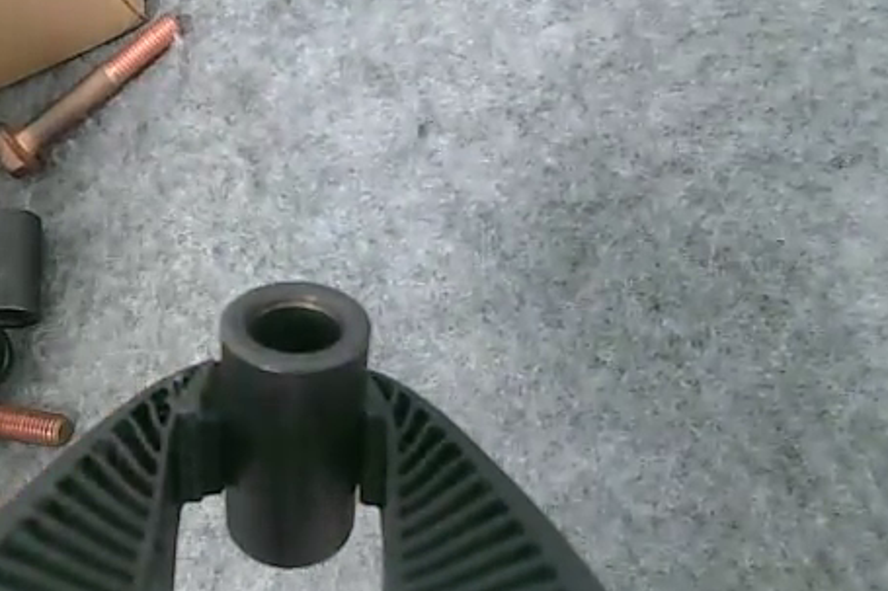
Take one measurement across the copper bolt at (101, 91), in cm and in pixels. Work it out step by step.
Real span ≈ 6.7 cm
Edge pixels: (0, 159), (172, 44)
Span in the image = √((172 − 0)² + (159 − 44)²) = 207 px
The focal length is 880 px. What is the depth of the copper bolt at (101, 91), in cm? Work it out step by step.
Distance = focal length × real span / span in the image = 880 × 6.7 / 207 = 28.5 cm
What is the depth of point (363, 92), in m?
0.27
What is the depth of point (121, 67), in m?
0.29
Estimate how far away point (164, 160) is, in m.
0.28
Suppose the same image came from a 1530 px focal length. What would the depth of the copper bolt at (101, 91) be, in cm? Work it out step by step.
Distance = focal length × real span / span in the image = 1530 × 6.7 / 207 = 49.5 cm
